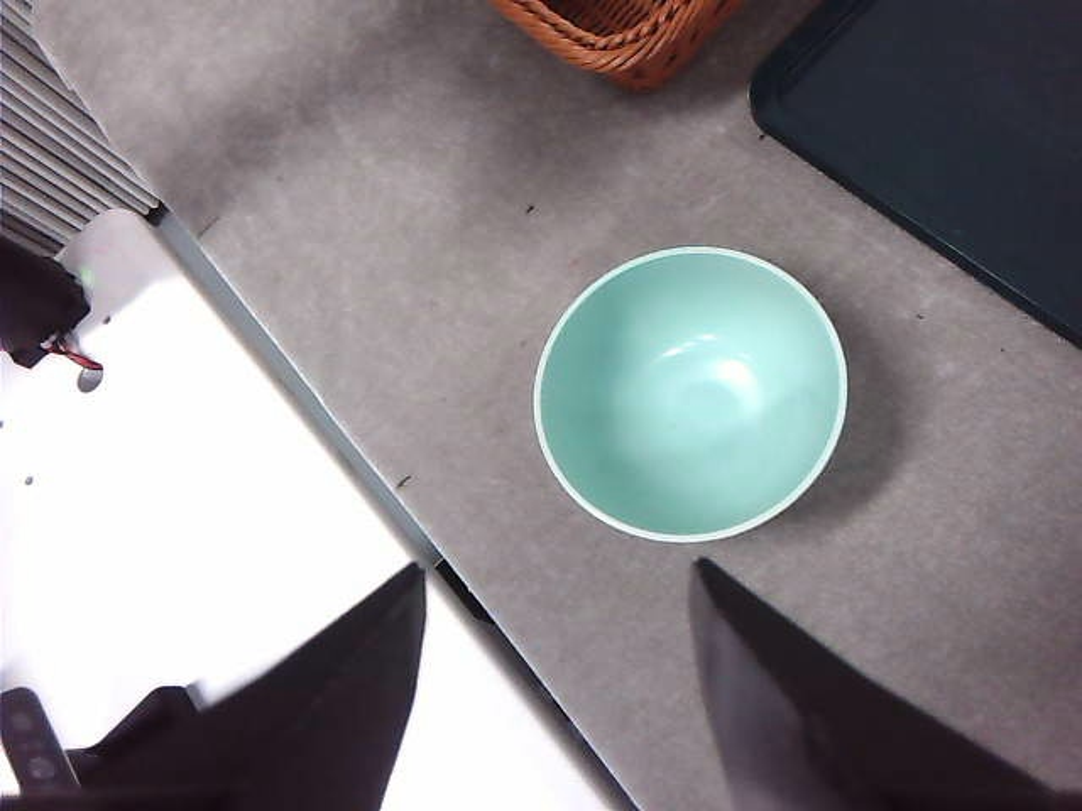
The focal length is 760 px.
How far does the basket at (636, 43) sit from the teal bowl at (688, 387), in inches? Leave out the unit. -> 6.2
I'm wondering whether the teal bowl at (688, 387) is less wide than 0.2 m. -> yes
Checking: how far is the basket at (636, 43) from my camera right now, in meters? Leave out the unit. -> 0.343
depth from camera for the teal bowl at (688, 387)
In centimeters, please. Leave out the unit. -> 34.8
